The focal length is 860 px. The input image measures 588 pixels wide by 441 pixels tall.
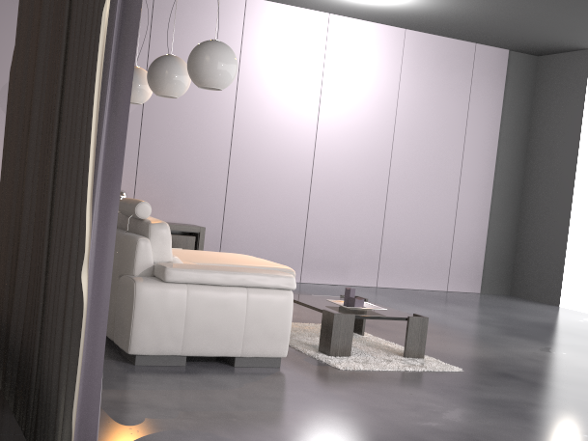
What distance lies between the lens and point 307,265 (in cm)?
960

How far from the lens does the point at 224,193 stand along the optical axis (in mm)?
9090

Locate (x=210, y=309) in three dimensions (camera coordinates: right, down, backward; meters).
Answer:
(-0.45, 0.48, -4.57)

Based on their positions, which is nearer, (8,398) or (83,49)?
(83,49)

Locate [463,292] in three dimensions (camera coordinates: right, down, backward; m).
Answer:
(2.07, 0.89, -10.56)

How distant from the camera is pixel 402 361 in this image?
536cm

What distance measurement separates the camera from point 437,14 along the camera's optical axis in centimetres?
906

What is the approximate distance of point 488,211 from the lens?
34.9 feet

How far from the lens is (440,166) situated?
10287 millimetres

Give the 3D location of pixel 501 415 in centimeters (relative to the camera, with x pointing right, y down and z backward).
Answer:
(103, 97, -429)

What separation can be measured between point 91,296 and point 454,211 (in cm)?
809

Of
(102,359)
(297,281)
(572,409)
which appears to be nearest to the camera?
(102,359)

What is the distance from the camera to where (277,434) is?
11.4 ft

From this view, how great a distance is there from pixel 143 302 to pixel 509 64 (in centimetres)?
748

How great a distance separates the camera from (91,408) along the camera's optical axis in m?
2.80

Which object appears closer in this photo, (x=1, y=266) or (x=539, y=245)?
(x=1, y=266)

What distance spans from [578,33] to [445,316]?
3565 millimetres

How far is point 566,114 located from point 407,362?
19.5 feet

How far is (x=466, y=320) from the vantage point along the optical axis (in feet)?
25.8

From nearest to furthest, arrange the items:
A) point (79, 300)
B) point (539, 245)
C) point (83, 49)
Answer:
point (79, 300) → point (83, 49) → point (539, 245)

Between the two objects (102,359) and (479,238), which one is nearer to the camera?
(102,359)

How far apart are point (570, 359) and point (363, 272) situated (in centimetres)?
383

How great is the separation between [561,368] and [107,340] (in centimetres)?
305
